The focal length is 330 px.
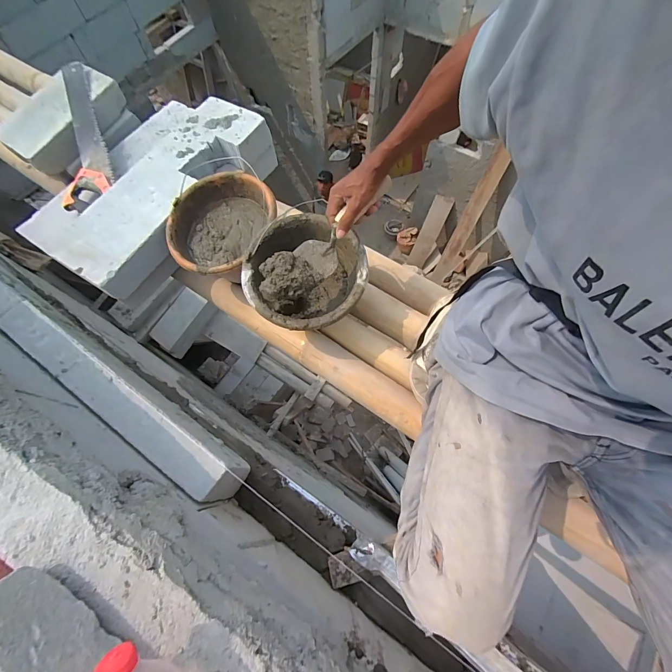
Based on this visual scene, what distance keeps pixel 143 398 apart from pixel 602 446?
0.716 metres

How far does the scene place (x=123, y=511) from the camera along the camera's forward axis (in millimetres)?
410

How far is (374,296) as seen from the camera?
32.10 inches

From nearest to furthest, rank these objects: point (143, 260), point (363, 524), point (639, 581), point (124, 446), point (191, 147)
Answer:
point (639, 581), point (124, 446), point (143, 260), point (191, 147), point (363, 524)

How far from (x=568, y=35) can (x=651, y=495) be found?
0.439 metres

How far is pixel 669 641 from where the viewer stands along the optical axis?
0.325 metres

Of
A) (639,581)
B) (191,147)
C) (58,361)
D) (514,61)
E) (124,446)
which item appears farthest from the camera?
(191,147)

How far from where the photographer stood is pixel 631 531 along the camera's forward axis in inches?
14.58

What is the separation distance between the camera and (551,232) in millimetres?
253

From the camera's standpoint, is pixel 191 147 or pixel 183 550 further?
pixel 191 147

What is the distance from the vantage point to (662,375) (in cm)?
25.4

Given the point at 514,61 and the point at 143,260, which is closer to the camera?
the point at 514,61

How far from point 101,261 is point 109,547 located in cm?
57.9

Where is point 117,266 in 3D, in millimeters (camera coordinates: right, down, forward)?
(-469, -149, 708)

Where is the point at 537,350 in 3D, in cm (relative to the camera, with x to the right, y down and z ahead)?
(22.7, 1.7, 37.2)

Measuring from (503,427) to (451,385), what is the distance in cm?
10.0

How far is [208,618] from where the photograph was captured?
14.31 inches

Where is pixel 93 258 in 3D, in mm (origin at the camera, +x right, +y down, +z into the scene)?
(-526, -169, 716)

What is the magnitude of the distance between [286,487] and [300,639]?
37.3cm

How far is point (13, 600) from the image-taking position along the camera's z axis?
0.315m

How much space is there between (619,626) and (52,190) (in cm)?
224.4

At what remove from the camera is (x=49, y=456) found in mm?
417

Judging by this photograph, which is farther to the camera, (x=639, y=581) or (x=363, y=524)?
(x=363, y=524)
